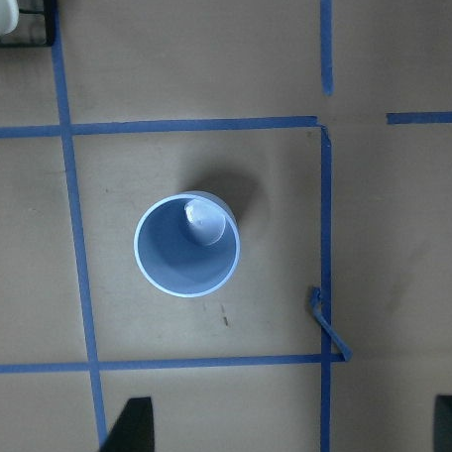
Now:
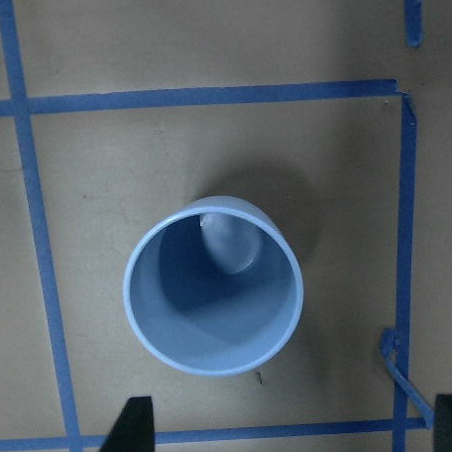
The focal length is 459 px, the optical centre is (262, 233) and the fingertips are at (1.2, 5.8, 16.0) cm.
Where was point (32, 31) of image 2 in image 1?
[76, 80]
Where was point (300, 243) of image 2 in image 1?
[254, 225]
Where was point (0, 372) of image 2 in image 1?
[43, 313]
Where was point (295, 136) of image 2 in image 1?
[250, 152]
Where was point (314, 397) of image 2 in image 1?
[265, 336]
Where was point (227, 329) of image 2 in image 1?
[198, 276]
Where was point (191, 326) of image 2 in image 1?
[176, 273]
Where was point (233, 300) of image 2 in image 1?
[205, 260]
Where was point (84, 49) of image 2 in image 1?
[110, 92]
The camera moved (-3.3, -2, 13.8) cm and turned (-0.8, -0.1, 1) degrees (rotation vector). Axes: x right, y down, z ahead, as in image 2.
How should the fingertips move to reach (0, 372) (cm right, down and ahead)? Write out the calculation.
Match in image 1: (43, 313)
Lens distortion: small
With the camera's turn undone = (43, 313) rotated by (0.8, 0.1, -1) degrees = (46, 310)
Parallax in y = 310 − 372 = -62 px
Pixels from centre = 310 − 233 = 77 px
Depth = (focal length × move down − pixels from centre × move ahead) / parallax = (459 × (-2) − 77 × 13.8) / (-62) = (-918 − 1062.6) / (-62) = -1980.6 / (-62) = 31.9 cm
Right of the camera = (x − centre x) × depth / focal length = (0 − 262) × 31.9 / 459 = -18.2 cm
Down from the camera = (y − centre y) × depth / focal length = (372 − 233) × 31.9 / 459 = 9.7 cm
From the fingertips = (right, down, depth) − fingertips = (-18.2, 9.7, 31.9) − (1.2, 5.8, 16.0) = (-19.4, 3.9, 15.9) cm
Between the fingers? no
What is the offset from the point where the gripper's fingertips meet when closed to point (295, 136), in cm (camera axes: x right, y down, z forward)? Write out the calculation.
Match in image 1: (250, 152)
Lens distortion: small
With the camera's turn undone = (250, 152) rotated by (0.8, 0.1, -1) degrees = (249, 146)
Parallax in x = 249 − 295 = -46 px
Pixels from centre = 249 − 262 = -13 px
Depth = (focal length × move right − pixels from centre × move ahead) / parallax = (459 × (-3.3) − (-13) × 13.8) / (-46) = (-1514.7 − (-179.4)) / (-46) = -1335.3 / (-46) = 29.0 cm
Right of the camera = (x − centre x) × depth / focal length = (295 − 262) × 29.0 / 459 = 2.1 cm
Down from the camera = (y − centre y) × depth / focal length = (136 − 233) × 29.0 / 459 = -6.1 cm
From the fingertips = (right, down, depth) − fingertips = (2.1, -6.1, 29.0) − (1.2, 5.8, 16.0) = (0.9, -11.9, 13.0) cm
Between the fingers? no
